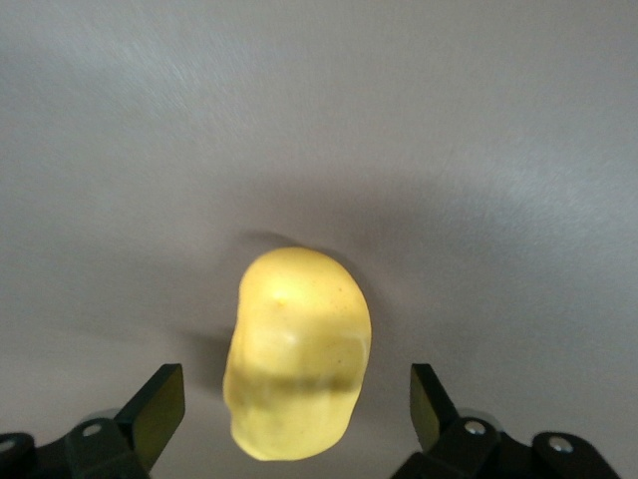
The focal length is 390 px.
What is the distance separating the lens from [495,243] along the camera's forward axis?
7.00 inches

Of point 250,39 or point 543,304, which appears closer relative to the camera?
point 250,39

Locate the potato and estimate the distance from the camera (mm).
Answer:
(296, 355), 138 mm

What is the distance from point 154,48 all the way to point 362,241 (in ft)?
0.393

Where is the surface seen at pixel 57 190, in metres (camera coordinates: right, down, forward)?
(-0.117, -0.024, 0.170)

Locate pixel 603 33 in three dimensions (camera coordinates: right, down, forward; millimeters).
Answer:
(116, -87, 159)

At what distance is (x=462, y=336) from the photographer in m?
0.188

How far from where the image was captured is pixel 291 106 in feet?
0.537

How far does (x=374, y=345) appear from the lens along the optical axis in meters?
0.188

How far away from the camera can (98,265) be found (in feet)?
0.583

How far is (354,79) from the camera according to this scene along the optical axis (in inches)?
6.36

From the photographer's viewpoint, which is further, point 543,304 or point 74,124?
point 543,304

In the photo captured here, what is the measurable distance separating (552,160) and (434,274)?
7.3 centimetres

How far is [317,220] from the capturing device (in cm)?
17.5

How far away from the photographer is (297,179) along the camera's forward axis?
6.71 inches

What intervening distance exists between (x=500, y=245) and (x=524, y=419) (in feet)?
0.310

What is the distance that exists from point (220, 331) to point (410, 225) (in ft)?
0.337
